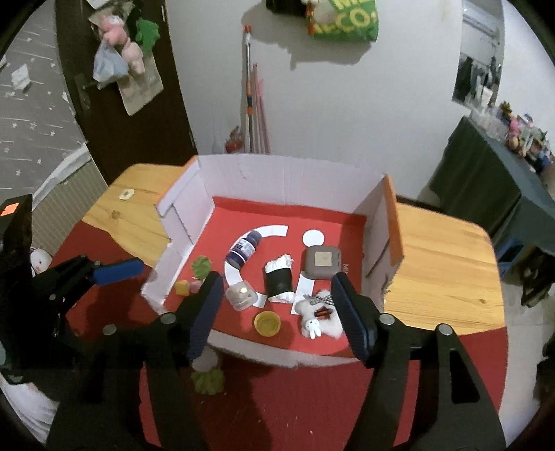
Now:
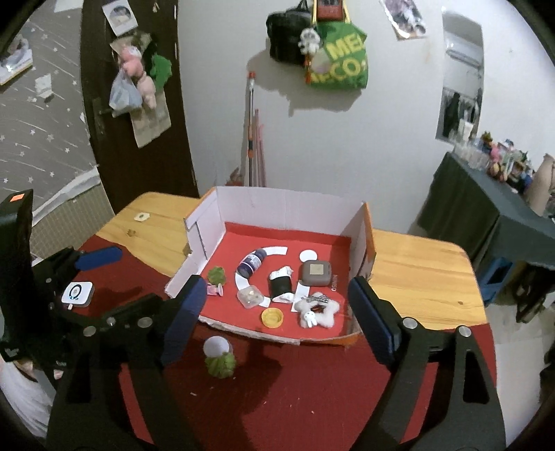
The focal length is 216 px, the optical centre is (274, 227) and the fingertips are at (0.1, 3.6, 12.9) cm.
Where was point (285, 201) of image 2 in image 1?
[284, 170]
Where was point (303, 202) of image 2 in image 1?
[306, 171]
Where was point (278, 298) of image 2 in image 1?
[275, 298]
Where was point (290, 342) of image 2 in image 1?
[289, 355]
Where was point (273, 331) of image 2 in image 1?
[268, 341]
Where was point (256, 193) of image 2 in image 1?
[248, 162]
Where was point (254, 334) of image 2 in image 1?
[246, 344]
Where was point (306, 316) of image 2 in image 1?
[309, 326]
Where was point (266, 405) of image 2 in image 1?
[261, 424]
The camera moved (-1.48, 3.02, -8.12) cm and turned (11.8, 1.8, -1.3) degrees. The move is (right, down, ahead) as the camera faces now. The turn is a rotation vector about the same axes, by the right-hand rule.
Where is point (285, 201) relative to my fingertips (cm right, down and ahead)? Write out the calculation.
Same point in image 1: (284, 170)
Lens distortion: small
With the camera's turn undone = (284, 170) rotated by (-11.8, -1.8, 1.3) degrees = (278, 216)
Shift in y = 216 - 201 = 15 px
Pixels from centre = 216 - 227 = -11 px
Depth = (focal length * move down - pixels from centre * move ahead) / shift = (216 * 3.02 - (-11) * (-8.12)) / 15 = (652.32 - 89.32) / 15 = 563 / 15 = 37.5 cm
Right of the camera ≈ 2.0 cm
Down from the camera ≈ -4.7 cm
From the fingertips = (right, down, depth) - fingertips = (2.0, -4.7, 37.5) - (0.1, 3.6, 12.9) = (1.9, -8.3, 24.6) cm
Between the fingers? no
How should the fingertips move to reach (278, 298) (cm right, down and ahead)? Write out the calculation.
Same point in image 1: (275, 298)
Lens distortion: small
With the camera's turn undone = (275, 298) rotated by (-11.8, -1.8, 1.3) degrees = (266, 352)
Shift in y = 352 - 298 = 54 px
Pixels from centre = 352 - 227 = 125 px
Depth = (focal length * move down - pixels from centre * move ahead) / shift = (216 * 3.02 - 125 * (-8.12)) / 54 = (652.32 - (-1015)) / 54 = 1667.32 / 54 = 30.9 cm
Right of the camera ≈ 0.5 cm
Down from the camera ≈ 10.6 cm
From the fingertips = (right, down, depth) - fingertips = (0.5, 10.6, 30.9) - (0.1, 3.6, 12.9) = (0.4, 7.0, 18.0) cm
Between the fingers? no
